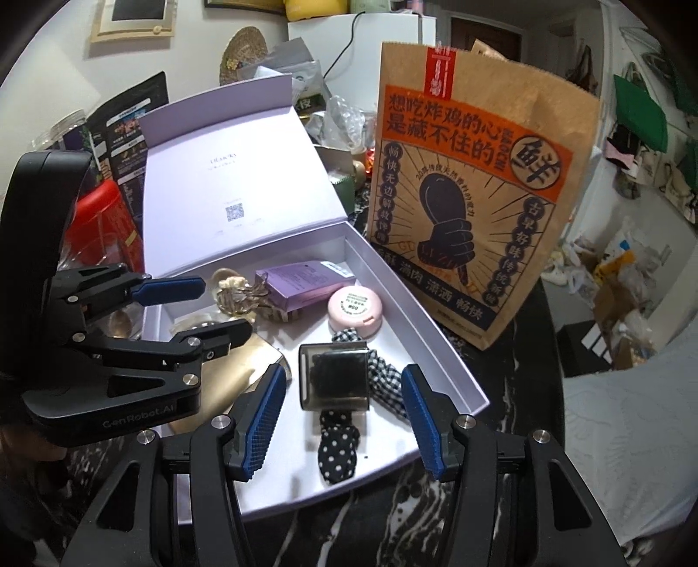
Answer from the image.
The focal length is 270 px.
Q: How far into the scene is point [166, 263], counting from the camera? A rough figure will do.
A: Roughly 23 cm.
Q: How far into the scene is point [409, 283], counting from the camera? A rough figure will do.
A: Roughly 25 cm.
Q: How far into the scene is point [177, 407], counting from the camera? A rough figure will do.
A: Roughly 9 cm.
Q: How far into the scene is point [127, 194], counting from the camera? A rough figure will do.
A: Roughly 29 cm.
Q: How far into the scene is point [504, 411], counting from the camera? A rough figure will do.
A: Roughly 19 cm.
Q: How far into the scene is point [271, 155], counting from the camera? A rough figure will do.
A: Roughly 28 cm.
